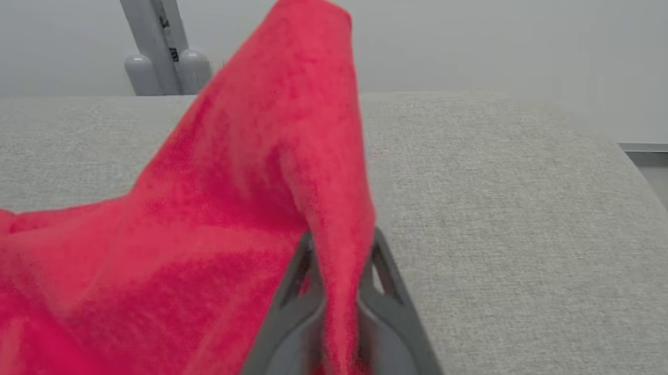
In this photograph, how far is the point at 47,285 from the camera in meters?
0.151

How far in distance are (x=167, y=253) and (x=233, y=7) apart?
0.499 meters

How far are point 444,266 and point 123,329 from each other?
15.7cm

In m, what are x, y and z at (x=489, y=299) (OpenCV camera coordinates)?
(0.079, 0.057, 0.219)

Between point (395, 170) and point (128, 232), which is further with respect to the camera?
point (395, 170)

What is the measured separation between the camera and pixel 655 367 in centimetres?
20.2

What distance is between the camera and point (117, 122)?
0.312 metres

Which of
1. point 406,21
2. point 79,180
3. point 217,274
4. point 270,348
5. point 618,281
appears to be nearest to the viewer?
point 270,348

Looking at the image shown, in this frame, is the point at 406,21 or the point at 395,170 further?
the point at 406,21

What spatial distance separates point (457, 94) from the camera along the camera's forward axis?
36.4 centimetres

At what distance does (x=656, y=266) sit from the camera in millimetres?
244

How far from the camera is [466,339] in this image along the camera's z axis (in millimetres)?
205

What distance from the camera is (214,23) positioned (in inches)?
22.58

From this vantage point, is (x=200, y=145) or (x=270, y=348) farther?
(x=200, y=145)

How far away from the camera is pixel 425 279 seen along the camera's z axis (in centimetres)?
22.5

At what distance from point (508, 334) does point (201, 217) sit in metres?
0.158

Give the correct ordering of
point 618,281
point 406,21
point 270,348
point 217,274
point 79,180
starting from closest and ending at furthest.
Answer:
1. point 270,348
2. point 217,274
3. point 618,281
4. point 79,180
5. point 406,21

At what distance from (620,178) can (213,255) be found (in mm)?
286

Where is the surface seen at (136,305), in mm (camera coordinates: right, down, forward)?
(-62, 37, 135)

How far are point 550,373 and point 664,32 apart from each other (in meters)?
0.624

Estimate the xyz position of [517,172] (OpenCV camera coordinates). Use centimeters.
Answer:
(12.1, -1.0, 28.6)

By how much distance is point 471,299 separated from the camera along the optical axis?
0.717 feet

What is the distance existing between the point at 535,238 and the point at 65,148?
30.1 centimetres
